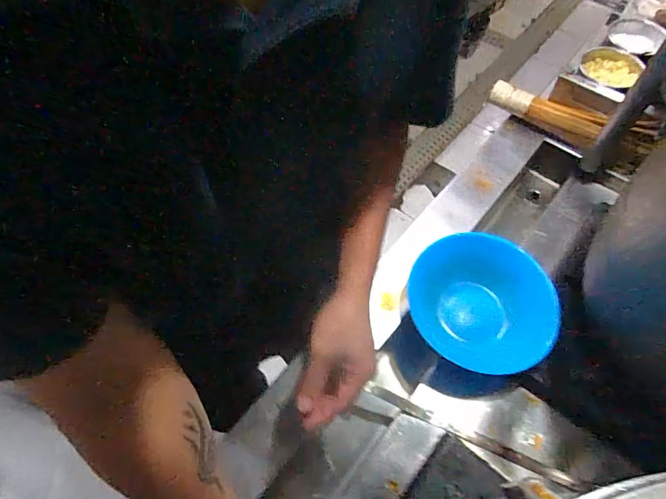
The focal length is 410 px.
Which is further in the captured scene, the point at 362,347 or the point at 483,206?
the point at 483,206

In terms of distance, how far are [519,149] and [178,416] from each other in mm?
703

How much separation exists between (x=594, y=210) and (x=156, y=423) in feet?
2.390

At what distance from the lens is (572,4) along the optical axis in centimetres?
196.7

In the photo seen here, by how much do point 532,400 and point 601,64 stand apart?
0.656 m

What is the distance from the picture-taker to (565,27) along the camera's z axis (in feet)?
6.444

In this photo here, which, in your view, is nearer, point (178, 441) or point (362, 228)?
point (178, 441)

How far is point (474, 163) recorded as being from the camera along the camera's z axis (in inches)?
30.18

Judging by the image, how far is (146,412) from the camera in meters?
0.354

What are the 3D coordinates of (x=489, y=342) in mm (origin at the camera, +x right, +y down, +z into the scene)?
(233, 138, 595)

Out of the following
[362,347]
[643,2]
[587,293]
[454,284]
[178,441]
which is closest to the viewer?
[178,441]

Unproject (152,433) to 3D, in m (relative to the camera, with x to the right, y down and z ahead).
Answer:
(-0.146, 0.151, 0.349)

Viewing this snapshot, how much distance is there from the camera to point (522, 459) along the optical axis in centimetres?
53.7

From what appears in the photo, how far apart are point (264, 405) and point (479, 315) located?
0.337m

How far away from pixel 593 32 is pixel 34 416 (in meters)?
2.511

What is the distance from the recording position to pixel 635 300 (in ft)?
1.328

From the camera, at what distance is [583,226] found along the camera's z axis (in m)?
0.685

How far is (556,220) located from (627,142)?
16.6 centimetres

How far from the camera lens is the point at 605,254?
47.0 centimetres

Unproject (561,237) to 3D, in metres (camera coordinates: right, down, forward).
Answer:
(0.406, -0.021, 0.701)

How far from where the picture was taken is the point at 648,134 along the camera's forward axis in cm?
61.6

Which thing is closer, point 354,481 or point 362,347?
point 362,347

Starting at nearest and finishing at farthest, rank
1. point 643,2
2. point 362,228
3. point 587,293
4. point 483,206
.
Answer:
point 362,228, point 587,293, point 483,206, point 643,2
